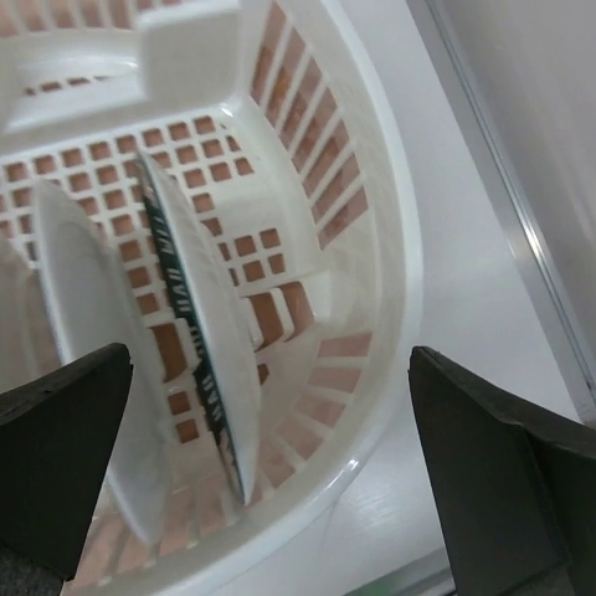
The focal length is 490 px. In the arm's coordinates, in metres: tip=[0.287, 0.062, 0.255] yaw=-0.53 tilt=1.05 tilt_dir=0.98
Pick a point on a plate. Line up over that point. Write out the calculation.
Plate: at (94, 316)
Going straight down, the gripper lands at: (256, 364)
Error right in the picture ≈ -0.068 m
Error up in the picture ≈ 0.018 m
Picture right, in the arm's axes = (cos(yaw), sin(yaw)) = (cos(-0.53), sin(-0.53)) = (0.863, -0.506)
Picture up, in the arm's axes = (-sin(yaw), cos(yaw)) = (0.506, 0.863)
Move = error right · picture right + error up · picture up = -0.068 · (0.863, -0.506) + 0.018 · (0.506, 0.863) = (-0.050, 0.050) m
Goal = tip + move = (0.287, 0.062) + (-0.050, 0.050) = (0.237, 0.112) m
Distance to move = √((-0.050)² + 0.050²) = 0.071 m
Already lined up (within 0.02 m)? 0.071 ≥ 0.02, so no
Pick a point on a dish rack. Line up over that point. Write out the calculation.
Dish rack: at (255, 98)
Going straight down, the gripper lands at: (256, 364)
Error right in the picture ≈ 0.002 m
Error up in the picture ≈ 0.214 m
Picture right, in the arm's axes = (cos(yaw), sin(yaw)) = (cos(-0.53), sin(-0.53)) = (0.863, -0.506)
Picture up, in the arm's axes = (-sin(yaw), cos(yaw)) = (0.506, 0.863)
Move = error right · picture right + error up · picture up = 0.002 · (0.863, -0.506) + 0.214 · (0.506, 0.863) = (0.110, 0.184) m
Goal = tip + move = (0.287, 0.062) + (0.110, 0.184) = (0.397, 0.246) m
Distance to move = √(0.110² + 0.184²) = 0.214 m
Already lined up (within 0.02 m)? 0.214 ≥ 0.02, so no
